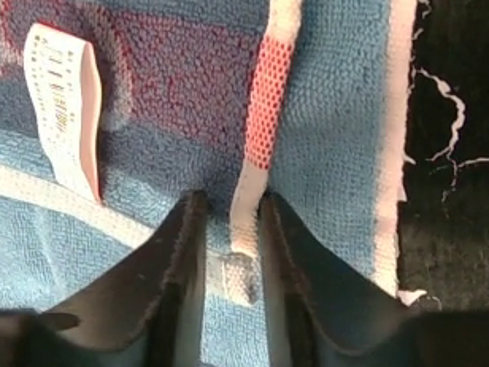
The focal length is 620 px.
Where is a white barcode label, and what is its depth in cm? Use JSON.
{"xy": [62, 77], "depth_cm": 15.8}
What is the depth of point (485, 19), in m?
0.12
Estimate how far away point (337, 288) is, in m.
0.09
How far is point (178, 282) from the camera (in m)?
0.09
